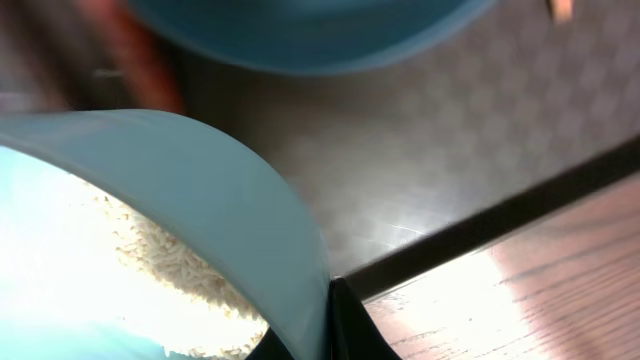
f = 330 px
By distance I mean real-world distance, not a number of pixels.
Point <323, 18> to point <583, 40>, how far?
=> 126 millimetres
Point <625, 211> to point <409, 291>, how far?
=> 127 millimetres
Point <255, 48> to point <384, 174>, how far?
=> 92 millimetres
Find the distance between point <255, 48> and the camera.
=> 130 millimetres
Is point <384, 174> farther from the camera than point <350, 335>? (Y/N)
=> Y
Let me know the depth of point <583, 40>.
=> 155 millimetres
Give the depth of point <409, 291> relative to the camera.
=> 197 millimetres
